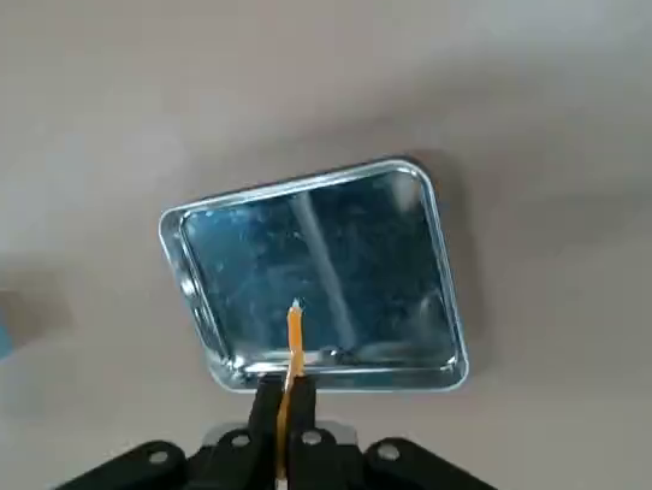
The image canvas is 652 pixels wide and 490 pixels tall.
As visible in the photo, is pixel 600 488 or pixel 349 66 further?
pixel 600 488

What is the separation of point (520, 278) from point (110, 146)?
0.400 m

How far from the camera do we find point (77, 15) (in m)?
0.418

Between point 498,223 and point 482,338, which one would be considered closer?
point 498,223

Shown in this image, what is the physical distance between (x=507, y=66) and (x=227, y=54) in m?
0.220

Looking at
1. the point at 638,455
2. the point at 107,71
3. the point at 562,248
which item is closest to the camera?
the point at 562,248

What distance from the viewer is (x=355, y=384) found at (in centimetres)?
44.2

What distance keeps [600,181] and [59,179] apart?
1.686ft

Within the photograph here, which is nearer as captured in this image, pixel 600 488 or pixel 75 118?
pixel 600 488

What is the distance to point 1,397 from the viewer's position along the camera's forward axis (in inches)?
27.45

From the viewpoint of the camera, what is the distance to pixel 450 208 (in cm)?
36.7

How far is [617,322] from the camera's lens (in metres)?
0.354

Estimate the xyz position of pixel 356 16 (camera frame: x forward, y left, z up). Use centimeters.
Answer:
(33.9, -2.3, 16.9)

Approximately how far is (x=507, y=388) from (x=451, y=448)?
8.9 centimetres

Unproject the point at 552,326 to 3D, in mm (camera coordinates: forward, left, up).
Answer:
(372, -179, -65)

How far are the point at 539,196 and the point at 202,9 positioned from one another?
30.6 centimetres

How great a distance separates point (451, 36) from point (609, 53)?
0.328 ft

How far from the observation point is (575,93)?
0.310 metres

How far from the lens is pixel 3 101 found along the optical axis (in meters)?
0.487

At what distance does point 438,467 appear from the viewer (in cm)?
9.8

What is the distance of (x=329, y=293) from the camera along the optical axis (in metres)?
0.431

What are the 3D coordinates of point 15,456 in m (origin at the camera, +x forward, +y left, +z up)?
(0.745, 0.501, -0.341)

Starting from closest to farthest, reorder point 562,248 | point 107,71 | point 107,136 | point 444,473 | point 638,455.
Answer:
1. point 444,473
2. point 562,248
3. point 638,455
4. point 107,71
5. point 107,136
